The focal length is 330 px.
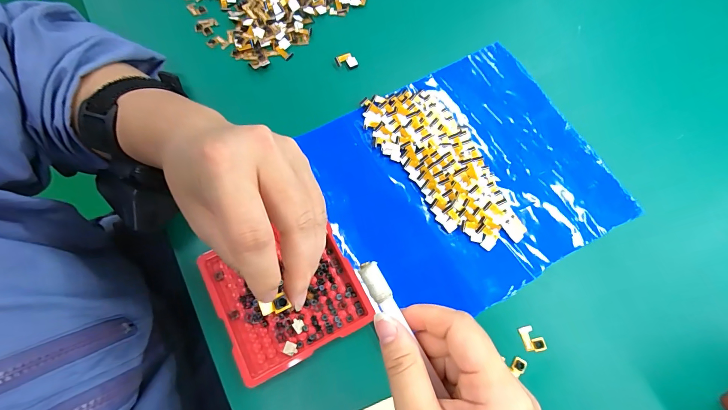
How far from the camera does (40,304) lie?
0.19 metres

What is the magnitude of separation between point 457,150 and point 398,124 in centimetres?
5.5

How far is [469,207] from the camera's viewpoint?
0.27 meters

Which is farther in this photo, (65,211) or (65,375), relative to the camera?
(65,211)

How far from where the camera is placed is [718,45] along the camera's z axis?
16.18 inches

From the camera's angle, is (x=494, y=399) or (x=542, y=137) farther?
(x=542, y=137)

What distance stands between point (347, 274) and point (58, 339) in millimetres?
180

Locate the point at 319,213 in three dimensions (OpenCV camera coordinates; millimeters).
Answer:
(-23, 4, 167)

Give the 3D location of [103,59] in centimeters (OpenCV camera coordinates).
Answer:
(-18.3, -10.2, 23.0)

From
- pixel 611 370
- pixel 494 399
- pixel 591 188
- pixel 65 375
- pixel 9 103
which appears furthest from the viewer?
pixel 591 188

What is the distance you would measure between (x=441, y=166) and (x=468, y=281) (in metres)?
0.10

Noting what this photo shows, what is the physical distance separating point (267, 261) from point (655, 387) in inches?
11.35

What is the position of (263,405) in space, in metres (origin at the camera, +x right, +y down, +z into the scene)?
(-0.070, 0.139, 0.225)

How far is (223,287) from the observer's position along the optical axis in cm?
24.4

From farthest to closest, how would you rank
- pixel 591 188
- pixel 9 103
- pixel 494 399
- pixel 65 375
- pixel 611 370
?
pixel 591 188 > pixel 611 370 > pixel 9 103 > pixel 65 375 > pixel 494 399

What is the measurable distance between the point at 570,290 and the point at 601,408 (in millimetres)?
82

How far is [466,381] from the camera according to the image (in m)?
0.15

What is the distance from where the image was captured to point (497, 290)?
0.826ft

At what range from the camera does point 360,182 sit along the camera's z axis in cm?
27.6

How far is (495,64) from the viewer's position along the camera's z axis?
0.32 m

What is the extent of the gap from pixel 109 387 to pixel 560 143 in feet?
1.23

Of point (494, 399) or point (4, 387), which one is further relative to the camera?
point (4, 387)

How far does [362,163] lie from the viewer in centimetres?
28.1
